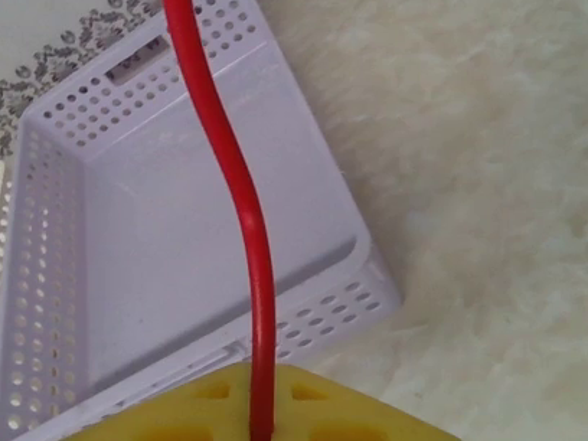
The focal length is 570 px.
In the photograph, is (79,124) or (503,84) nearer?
(503,84)

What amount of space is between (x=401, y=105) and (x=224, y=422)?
370 millimetres

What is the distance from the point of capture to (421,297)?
1.104 ft

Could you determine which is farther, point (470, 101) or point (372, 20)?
point (372, 20)

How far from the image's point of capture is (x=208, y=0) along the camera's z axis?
1.598 feet

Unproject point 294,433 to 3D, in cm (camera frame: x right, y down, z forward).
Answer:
(0.0, 2.6, 7.2)

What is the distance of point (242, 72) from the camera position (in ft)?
1.72

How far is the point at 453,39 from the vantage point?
16.76 inches

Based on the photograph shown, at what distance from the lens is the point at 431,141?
38.8 centimetres

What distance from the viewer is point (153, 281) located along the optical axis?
0.44 m

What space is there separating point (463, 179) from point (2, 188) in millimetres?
371

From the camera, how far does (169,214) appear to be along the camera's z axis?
474 mm

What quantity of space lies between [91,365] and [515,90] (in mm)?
360

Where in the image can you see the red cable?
(257, 288)

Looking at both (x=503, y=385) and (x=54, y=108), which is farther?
(x=54, y=108)

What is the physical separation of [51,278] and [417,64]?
32.9 cm

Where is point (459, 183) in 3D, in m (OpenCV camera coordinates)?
(0.103, -0.023, 0.363)

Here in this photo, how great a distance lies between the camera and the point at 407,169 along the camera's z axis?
386mm
